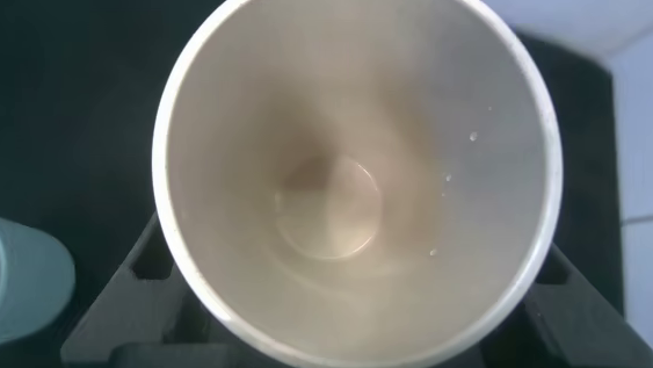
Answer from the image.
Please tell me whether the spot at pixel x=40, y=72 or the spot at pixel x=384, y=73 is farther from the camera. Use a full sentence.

For the spot at pixel x=40, y=72 versus the spot at pixel x=384, y=73, the deeper object is the spot at pixel x=40, y=72.

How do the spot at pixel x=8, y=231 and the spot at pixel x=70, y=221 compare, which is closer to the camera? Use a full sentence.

Between the spot at pixel x=8, y=231 and the spot at pixel x=70, y=221, the one closer to the camera is the spot at pixel x=8, y=231.

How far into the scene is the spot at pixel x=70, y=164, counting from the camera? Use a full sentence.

The spot at pixel x=70, y=164 is at a depth of 10.6 inches.

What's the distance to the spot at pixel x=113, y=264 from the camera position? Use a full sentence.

The depth of the spot at pixel x=113, y=264 is 10.3 inches.

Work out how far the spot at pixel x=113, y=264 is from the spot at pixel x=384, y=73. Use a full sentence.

The distance from the spot at pixel x=113, y=264 to the spot at pixel x=384, y=73 is 9.7 inches.

